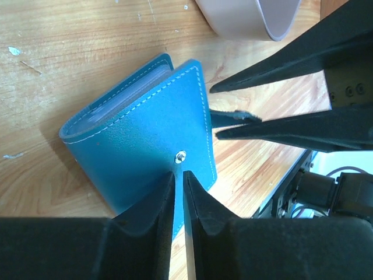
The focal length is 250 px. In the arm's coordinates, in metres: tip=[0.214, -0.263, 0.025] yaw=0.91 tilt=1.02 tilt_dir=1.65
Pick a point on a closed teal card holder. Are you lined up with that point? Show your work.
Closed teal card holder: pixel (142, 134)
Going straight down, the gripper lands at: (151, 165)
Offset right in the picture: about -0.028 m
Offset up in the picture: about 0.029 m
Picture right, in the arm's axes = (cos(yaw), sin(yaw)) = (cos(0.91), sin(0.91)) = (0.614, 0.790)
Picture up, in the arm's axes = (-sin(yaw), cos(yaw)) = (-0.790, 0.614)
Move = offset right * picture right + offset up * picture up = -0.028 * (0.614, 0.790) + 0.029 * (-0.790, 0.614) = (-0.040, -0.004) m
Goal = tip + move = (0.214, -0.263) + (-0.040, -0.004) = (0.174, -0.267) m
Length of the move = sqrt((-0.040)^2 + (-0.004)^2) = 0.040 m
Lined up (within 0.02 m)? 0.040 >= 0.02, so no
